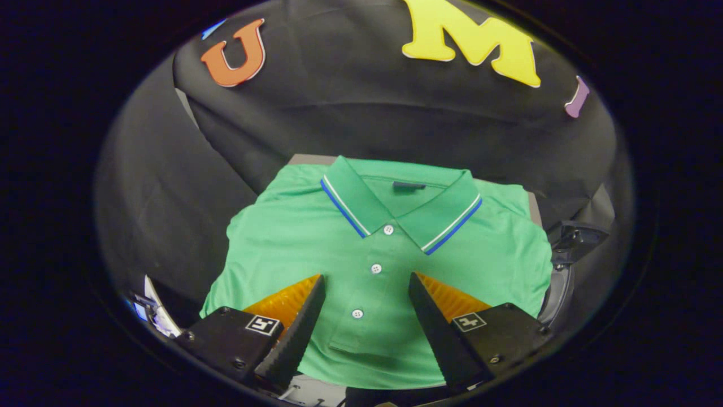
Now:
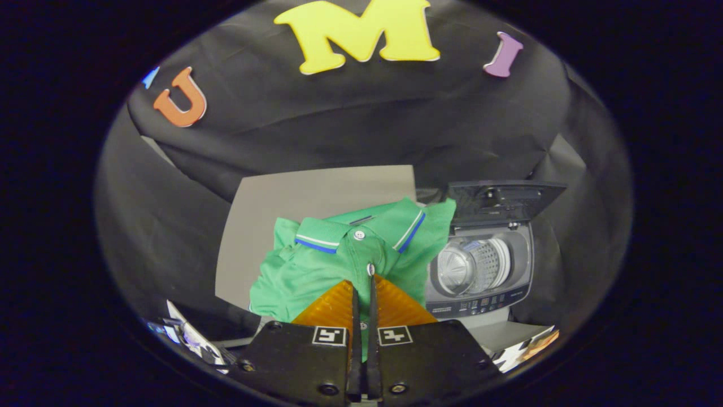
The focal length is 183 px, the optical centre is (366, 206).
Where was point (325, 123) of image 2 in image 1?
[397, 120]
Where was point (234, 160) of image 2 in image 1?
[270, 138]
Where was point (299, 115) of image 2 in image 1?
[372, 102]
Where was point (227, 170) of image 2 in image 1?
[257, 149]
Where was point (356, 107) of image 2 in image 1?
[437, 110]
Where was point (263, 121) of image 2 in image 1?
[327, 98]
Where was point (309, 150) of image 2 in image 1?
[366, 147]
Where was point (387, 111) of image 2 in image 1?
[466, 124]
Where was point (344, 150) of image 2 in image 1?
[405, 157]
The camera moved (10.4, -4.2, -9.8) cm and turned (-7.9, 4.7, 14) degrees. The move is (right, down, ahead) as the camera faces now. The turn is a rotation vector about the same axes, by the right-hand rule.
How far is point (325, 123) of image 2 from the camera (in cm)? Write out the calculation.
In image 1: (397, 120)
Lens distortion: too large to triangulate
Depth ≈ 50.0 cm
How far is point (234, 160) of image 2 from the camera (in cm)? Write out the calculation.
In image 1: (270, 138)
Lens distortion: too large to triangulate
Depth ≈ 60.1 cm
